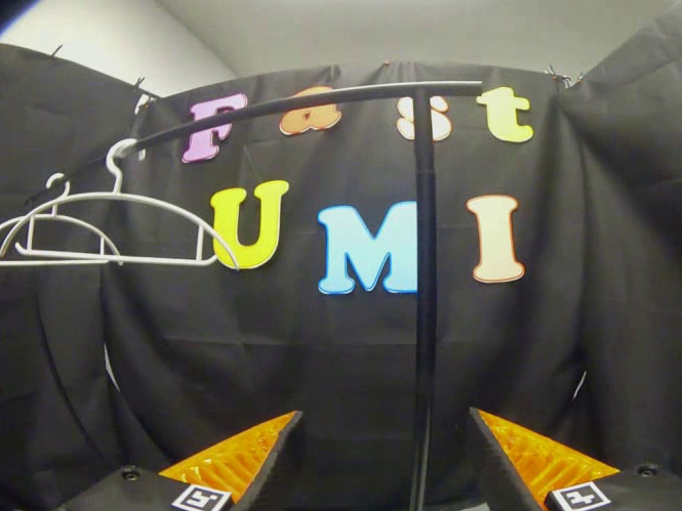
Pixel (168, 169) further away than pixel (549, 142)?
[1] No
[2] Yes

[2] Yes

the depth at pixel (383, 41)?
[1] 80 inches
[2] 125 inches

[1] 80 inches

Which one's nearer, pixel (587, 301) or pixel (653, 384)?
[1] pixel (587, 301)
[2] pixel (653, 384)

[2] pixel (653, 384)

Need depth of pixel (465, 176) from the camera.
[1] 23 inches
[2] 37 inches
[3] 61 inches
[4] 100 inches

[2] 37 inches

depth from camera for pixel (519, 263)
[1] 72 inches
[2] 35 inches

[2] 35 inches

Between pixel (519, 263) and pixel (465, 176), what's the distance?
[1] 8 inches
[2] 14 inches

[2] 14 inches

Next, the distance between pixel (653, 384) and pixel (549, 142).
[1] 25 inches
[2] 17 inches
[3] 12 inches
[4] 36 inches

[4] 36 inches

